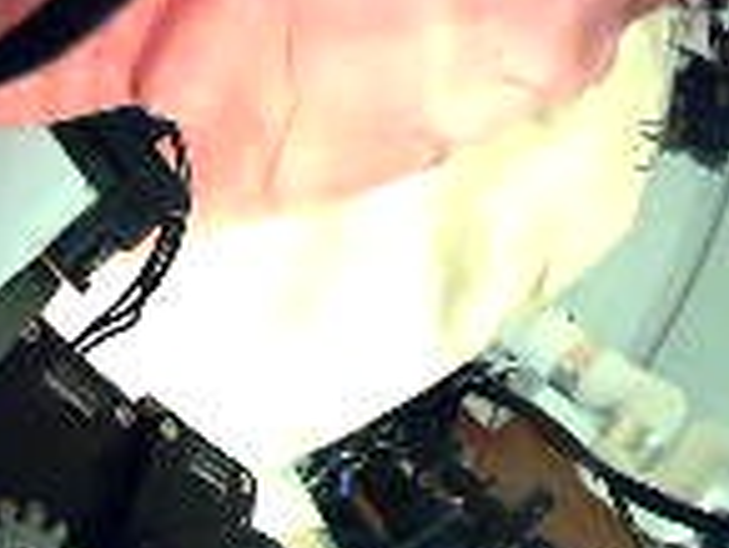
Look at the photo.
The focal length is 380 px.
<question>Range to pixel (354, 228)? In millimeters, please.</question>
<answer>278 millimeters</answer>
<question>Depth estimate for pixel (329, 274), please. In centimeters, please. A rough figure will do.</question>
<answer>29 centimeters</answer>
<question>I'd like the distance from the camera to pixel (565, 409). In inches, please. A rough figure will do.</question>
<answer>65 inches</answer>
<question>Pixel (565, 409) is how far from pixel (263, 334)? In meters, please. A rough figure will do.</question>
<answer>1.78 meters</answer>
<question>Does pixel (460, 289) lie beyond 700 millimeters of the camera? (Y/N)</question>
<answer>N</answer>
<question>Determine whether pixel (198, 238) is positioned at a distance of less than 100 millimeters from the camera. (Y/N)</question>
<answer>N</answer>
